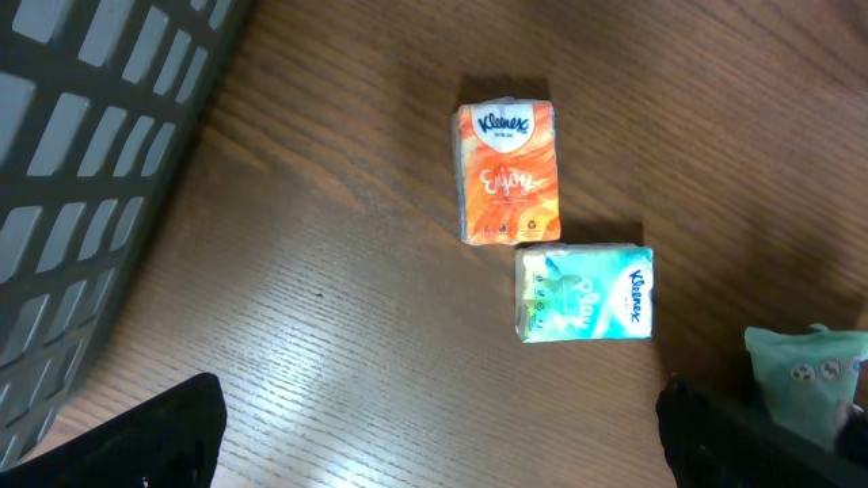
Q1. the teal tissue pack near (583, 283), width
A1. 5.0 cm.

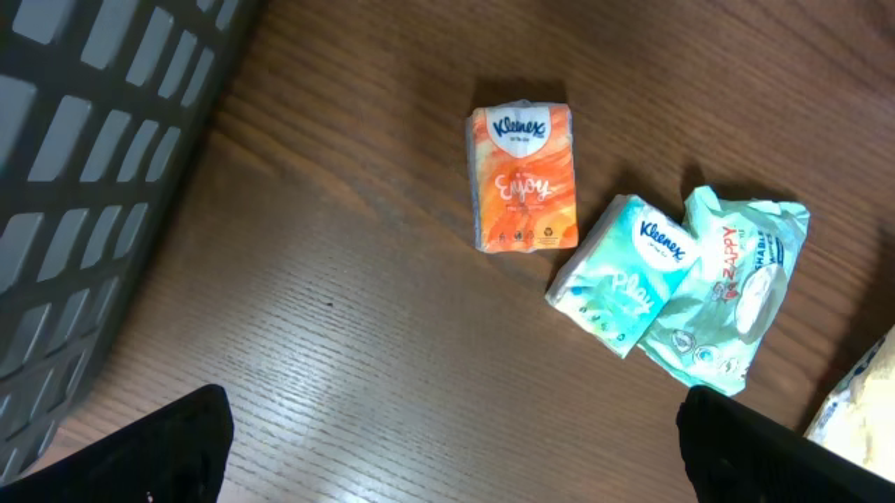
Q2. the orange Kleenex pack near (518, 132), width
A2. 5.4 cm.

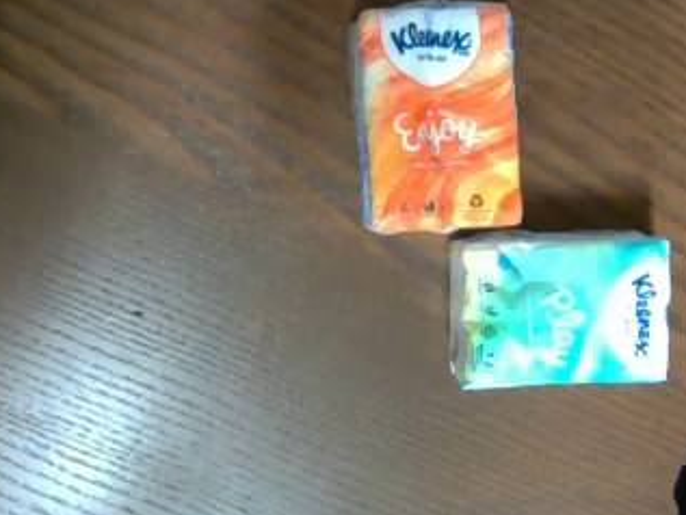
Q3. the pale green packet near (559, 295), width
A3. 5.1 cm.

